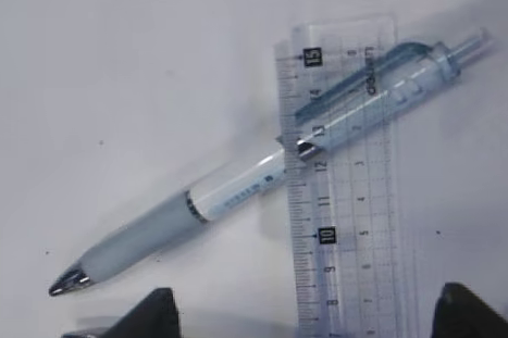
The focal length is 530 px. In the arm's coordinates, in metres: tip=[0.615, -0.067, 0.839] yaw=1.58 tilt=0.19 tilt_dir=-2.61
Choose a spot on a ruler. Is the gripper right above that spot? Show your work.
Ruler: pixel (343, 201)
Where the gripper would land: (313, 234)
Offset right in the image ≈ 0.009 m
Offset up in the image ≈ 0.011 m
Image right, in the arm's axes = (cos(yaw), sin(yaw)) = (cos(1.58), sin(1.58)) = (-0.009, 1.000)
Image up, in the arm's axes = (-sin(yaw), cos(yaw)) = (-1.000, -0.009)
Move = offset right * image right + offset up * image up = 0.009 * (-0.009, 1.000) + 0.011 * (-1.000, -0.009) = (-0.011, 0.009) m
Goal = tip + move = (0.615, -0.067) + (-0.011, 0.009) = (0.604, -0.058) m
Length of the move = sqrt((-0.011)^2 + 0.009^2) = 0.014 m
Lined up (within 0.02 m)? 0.014 < 0.02, so yes
